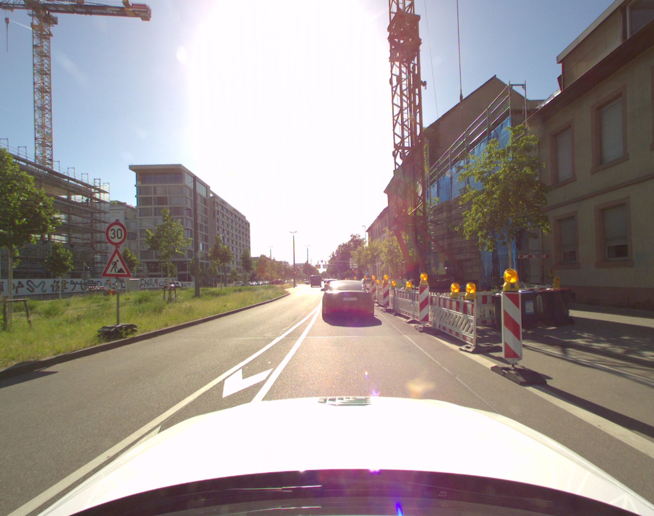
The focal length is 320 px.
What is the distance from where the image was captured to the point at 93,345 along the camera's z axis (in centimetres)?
706

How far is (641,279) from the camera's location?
1000cm

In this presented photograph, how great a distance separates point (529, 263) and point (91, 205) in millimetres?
75195

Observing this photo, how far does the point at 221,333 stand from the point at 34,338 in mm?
4168

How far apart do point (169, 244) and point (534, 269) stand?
2102cm

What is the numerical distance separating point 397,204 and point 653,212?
9121 mm

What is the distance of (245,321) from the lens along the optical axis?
1131cm

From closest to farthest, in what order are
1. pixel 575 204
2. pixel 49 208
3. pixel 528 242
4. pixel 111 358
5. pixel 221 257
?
pixel 111 358 < pixel 49 208 < pixel 575 204 < pixel 528 242 < pixel 221 257

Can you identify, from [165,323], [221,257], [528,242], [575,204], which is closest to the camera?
[165,323]

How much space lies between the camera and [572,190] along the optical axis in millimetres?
13019

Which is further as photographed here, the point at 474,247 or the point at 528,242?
the point at 528,242

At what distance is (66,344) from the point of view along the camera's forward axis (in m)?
6.95

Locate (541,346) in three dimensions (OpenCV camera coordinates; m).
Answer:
(4.67, 1.91, 6.66)

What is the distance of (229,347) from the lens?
712 cm

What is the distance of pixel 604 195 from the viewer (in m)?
11.4

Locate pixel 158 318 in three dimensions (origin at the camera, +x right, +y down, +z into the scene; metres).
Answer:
(-5.88, 2.11, 11.39)

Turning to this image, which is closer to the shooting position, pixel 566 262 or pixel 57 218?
pixel 57 218

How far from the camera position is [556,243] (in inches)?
547

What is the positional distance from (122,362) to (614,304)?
14.9 meters

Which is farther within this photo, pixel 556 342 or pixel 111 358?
pixel 556 342

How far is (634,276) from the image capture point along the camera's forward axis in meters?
10.3

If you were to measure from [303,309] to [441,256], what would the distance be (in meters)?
6.95

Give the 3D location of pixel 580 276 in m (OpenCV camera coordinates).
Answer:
(10.30, 0.75, 12.51)
